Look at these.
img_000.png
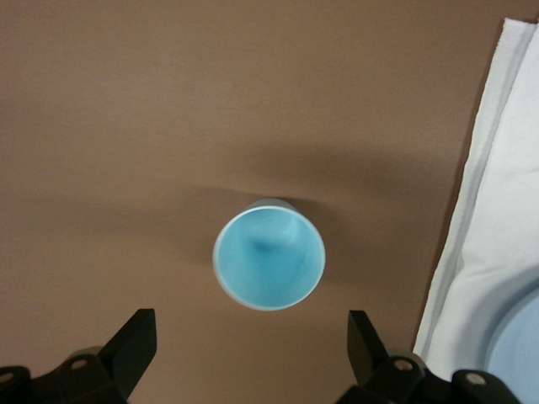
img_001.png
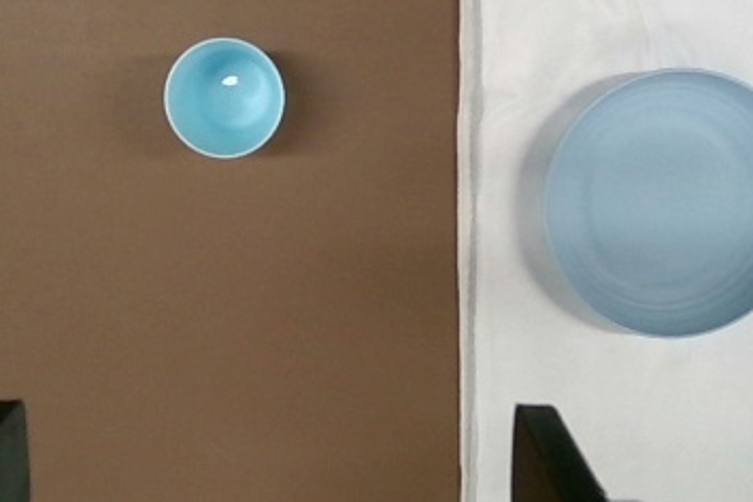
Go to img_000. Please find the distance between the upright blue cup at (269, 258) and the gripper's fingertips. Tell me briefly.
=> That's about 14.1 cm.
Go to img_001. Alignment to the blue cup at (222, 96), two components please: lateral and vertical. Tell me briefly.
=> Approximately 6.1 cm left and 5.6 cm up.
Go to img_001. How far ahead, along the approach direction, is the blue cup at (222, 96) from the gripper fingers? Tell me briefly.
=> Looks like 43.3 cm.
